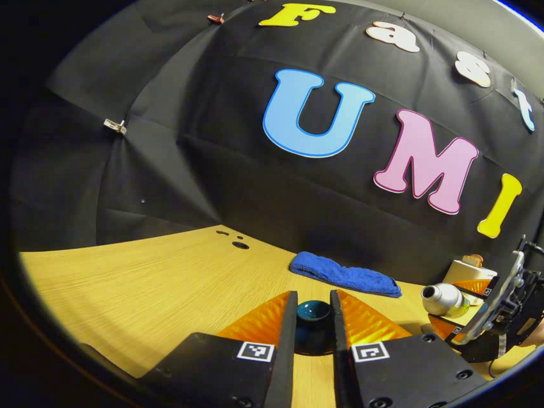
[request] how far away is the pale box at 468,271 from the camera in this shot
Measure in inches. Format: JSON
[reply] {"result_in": 16.0}
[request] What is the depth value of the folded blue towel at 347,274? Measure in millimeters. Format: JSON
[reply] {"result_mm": 540}
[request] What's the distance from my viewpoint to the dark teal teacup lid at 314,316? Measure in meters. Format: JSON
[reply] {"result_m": 0.110}
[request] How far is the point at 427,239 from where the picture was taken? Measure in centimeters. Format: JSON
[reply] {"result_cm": 53.8}
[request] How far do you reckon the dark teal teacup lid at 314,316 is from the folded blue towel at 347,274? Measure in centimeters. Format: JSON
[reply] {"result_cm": 49.6}
